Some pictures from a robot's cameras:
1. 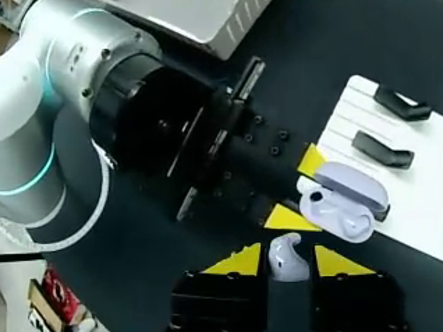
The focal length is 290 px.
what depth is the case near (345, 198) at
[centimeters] I'd estimate 16.7 cm.
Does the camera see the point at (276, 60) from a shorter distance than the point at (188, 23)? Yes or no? Yes.
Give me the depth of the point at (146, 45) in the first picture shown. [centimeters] 23.5 cm, roughly.
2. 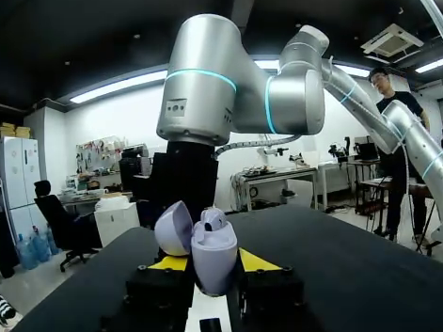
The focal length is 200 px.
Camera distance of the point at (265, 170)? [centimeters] That's 250.7 cm.
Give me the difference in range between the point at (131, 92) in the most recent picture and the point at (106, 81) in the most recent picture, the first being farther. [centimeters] 41.6 cm more distance.
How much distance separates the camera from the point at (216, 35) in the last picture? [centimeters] It's roughly 22.0 cm from the lens.
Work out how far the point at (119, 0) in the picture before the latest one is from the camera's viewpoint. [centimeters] Its depth is about 50.7 cm.
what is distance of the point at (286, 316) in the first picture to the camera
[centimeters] 32.2 cm.
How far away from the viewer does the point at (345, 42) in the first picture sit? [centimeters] Its depth is about 33.8 cm.
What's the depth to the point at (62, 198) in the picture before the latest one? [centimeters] Roughly 31.8 cm from the viewpoint.
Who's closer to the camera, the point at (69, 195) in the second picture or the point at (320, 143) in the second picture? The point at (69, 195) in the second picture, it seems.
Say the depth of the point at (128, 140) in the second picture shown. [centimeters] Maybe 307.5 cm.
